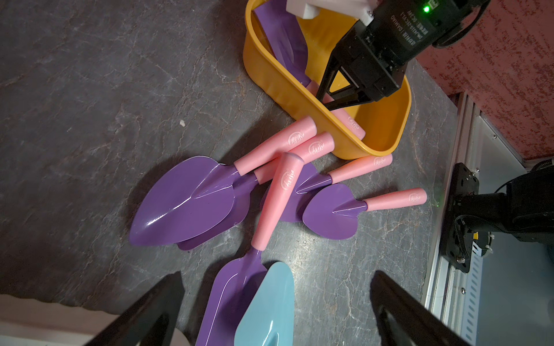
(1) Depth estimate for the oblong yellow plastic box seen at (263, 75), please. (Unit: centimetres) Answer in a sentence.
Solution: The camera depth at the oblong yellow plastic box seen at (263, 75) is 23.9 cm.
(2) In terms of distance from the camera, does point (469, 262) exceed point (233, 56)? Answer yes or no.
Solution: Yes
(3) Along the viewing direction, how far away is point (358, 66) (centimetres)? Answer in a sentence.
Solution: Relative to the camera, point (358, 66) sits at a depth of 18.5 cm.
(4) Is point (371, 23) located more distant from the camera compared to point (218, 249)? Answer yes or no.
Solution: No
(5) What's the depth to point (241, 308) (centimetres)? Tell me briefly.
Solution: The camera sees point (241, 308) at a depth of 20.8 cm.
(6) What depth does the camera see point (393, 25) at (centimetres)? Tell me briefly.
Solution: The camera sees point (393, 25) at a depth of 16.6 cm.
(7) If you measured straight from the oblong yellow plastic box seen at (263, 75) to point (241, 308) with a ruler, what would you get (centimetres)? Answer in a sentence.
Solution: Between the oblong yellow plastic box seen at (263, 75) and point (241, 308), the distance is 25.0 cm.
